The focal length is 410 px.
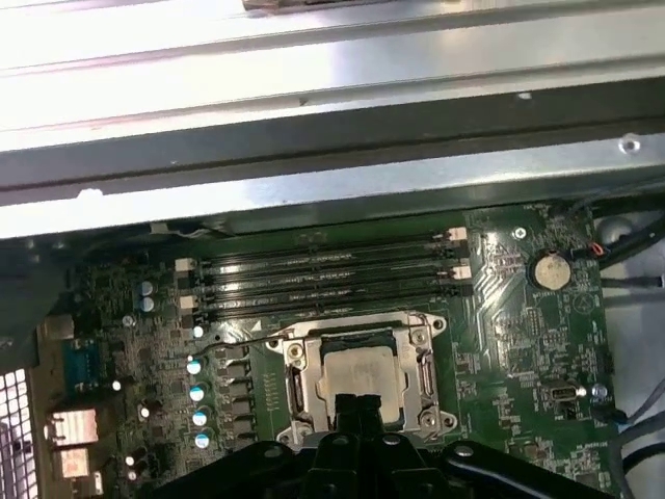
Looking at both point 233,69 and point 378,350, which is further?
point 233,69

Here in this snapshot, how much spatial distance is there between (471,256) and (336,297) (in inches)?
3.17

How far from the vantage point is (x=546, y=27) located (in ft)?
0.854

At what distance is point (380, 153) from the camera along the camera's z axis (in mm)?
87

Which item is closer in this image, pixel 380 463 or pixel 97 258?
pixel 380 463

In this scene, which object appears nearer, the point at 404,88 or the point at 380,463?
the point at 380,463

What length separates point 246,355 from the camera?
0.235 m

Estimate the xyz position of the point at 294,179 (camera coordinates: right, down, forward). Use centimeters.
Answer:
(-0.7, -1.6, 8.7)

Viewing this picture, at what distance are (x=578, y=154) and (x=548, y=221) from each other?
0.540 ft

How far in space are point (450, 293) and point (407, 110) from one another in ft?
0.529

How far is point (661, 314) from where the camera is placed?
247 mm

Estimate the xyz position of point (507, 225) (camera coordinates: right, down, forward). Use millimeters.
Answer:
(101, -17, 235)

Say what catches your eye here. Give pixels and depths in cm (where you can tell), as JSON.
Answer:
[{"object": "thin wire lever", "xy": [238, 343]}, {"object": "cpu", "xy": [358, 373], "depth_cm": 22.6}, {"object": "cover", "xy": [358, 330], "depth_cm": 23.2}]

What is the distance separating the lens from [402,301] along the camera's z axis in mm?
234

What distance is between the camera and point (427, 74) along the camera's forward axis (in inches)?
10.30

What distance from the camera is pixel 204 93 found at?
0.866 ft

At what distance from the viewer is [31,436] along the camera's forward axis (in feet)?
0.650

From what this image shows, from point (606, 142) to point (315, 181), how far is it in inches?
2.46
